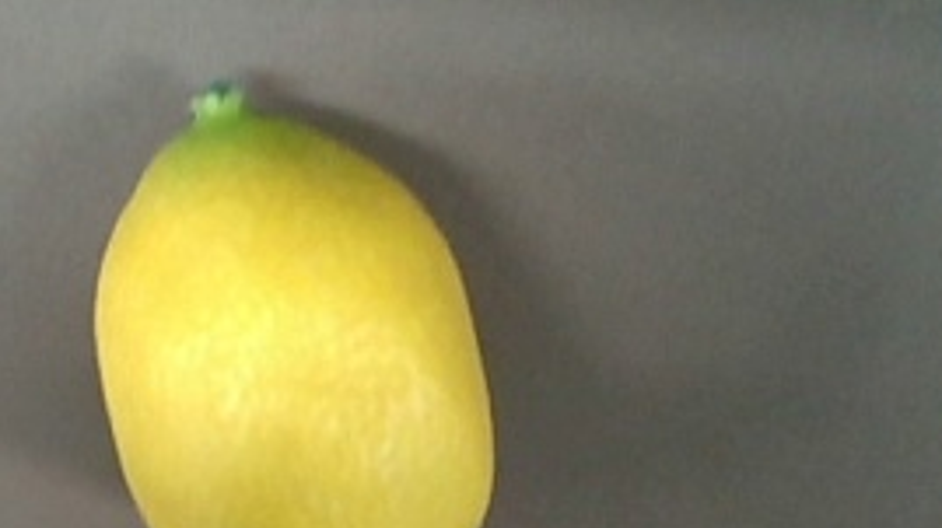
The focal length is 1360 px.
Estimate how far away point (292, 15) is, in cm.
23.6
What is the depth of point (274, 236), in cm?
20.6
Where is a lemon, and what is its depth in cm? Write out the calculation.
Pixel: (285, 333)
Edges: (105, 404), (468, 313)
Size in pixels = sqrt((468 - 105)**2 + (404 - 313)**2) = 374 px
True size ~ 6.0 cm
Distance from the camera = focal length * true size / size in pixels = 1360 * 6.0 / 374 = 21.8 cm
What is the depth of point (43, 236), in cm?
25.4
